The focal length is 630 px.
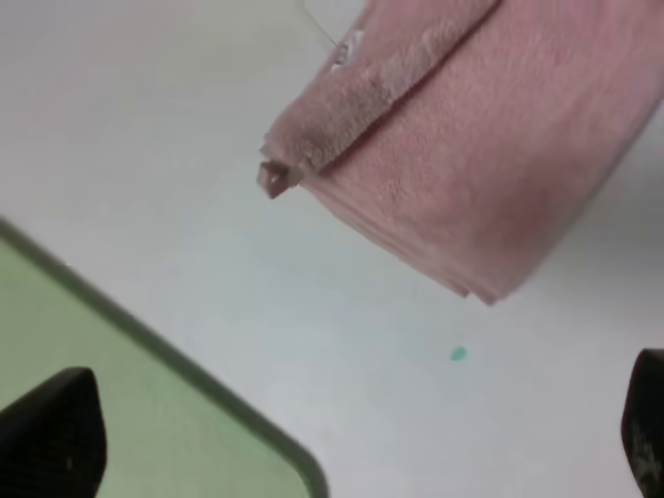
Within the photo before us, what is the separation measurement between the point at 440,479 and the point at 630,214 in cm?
16.4

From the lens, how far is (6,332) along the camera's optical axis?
378mm

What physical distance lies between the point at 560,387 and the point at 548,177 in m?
0.104

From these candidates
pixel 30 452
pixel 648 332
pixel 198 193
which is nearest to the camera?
pixel 30 452

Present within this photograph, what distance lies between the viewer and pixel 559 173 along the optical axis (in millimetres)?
306

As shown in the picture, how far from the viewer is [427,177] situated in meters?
0.320

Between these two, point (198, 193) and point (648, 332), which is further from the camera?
point (198, 193)

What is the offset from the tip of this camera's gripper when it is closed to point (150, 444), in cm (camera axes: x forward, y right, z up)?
(-1.3, -3.6, -0.3)

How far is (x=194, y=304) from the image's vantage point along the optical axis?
357 mm

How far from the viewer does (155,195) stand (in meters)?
0.363

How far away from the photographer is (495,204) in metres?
0.310

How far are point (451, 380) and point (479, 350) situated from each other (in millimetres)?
21

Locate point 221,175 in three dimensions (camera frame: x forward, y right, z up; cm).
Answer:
(35.5, -6.5, 4.4)

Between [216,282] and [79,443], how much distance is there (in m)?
0.261

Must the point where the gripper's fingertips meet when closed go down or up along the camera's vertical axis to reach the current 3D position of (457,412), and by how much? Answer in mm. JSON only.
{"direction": "down", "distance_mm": 52}

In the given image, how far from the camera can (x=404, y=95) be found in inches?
12.51

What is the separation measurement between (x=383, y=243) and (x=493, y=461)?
0.408 feet

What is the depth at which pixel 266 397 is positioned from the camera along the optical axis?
1.139 ft

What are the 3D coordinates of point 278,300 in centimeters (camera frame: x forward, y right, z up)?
(34.7, -3.2, -2.6)

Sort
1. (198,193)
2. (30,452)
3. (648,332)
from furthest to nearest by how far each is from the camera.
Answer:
(198,193) > (648,332) > (30,452)

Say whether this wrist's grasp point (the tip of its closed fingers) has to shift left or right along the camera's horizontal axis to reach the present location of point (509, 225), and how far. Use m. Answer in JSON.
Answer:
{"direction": "right", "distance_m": 0.081}

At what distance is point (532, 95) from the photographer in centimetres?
30.5

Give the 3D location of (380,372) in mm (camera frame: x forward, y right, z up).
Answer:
(335, 23, -64)

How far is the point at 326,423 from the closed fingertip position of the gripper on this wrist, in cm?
22.5

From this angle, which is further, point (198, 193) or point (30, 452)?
point (198, 193)

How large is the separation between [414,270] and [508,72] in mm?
109
